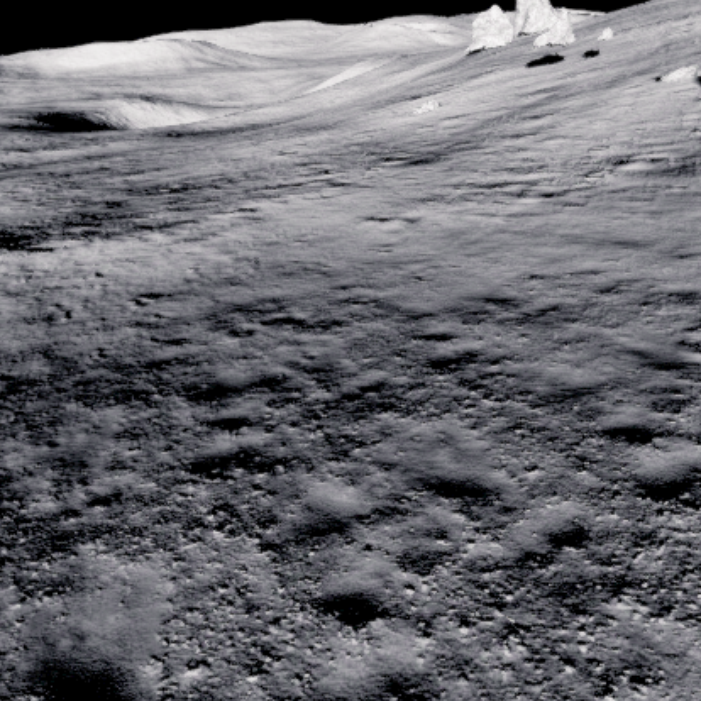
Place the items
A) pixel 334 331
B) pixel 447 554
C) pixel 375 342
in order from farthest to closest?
1. pixel 334 331
2. pixel 375 342
3. pixel 447 554

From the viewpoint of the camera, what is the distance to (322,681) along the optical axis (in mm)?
4801

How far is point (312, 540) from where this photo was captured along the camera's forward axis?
20.6 feet

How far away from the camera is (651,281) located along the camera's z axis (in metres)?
10.6

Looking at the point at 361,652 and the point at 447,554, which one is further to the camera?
the point at 447,554

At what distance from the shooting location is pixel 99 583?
6255 millimetres

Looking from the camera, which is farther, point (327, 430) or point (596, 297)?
point (596, 297)

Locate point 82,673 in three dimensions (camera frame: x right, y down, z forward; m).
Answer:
(-2.41, 2.90, 5.31)

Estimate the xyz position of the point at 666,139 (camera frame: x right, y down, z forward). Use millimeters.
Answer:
(12581, -8419, 20242)

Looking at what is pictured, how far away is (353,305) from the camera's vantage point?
1242 cm

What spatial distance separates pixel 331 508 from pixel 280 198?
20755 millimetres

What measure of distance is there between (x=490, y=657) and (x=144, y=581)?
12.1 feet

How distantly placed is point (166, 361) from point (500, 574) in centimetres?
814

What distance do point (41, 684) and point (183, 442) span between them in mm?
3630

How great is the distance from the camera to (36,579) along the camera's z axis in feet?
21.2

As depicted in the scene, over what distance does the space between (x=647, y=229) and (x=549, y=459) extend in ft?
30.9

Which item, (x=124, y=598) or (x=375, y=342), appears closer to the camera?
(x=124, y=598)

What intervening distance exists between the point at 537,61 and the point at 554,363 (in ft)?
152

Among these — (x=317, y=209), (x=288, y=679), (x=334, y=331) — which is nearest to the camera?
(x=288, y=679)

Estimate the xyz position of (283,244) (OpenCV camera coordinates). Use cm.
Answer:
(-220, -362, 1823)

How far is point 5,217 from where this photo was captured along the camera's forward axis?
3038cm

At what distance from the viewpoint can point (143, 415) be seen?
9473mm

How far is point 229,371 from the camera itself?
1048 centimetres
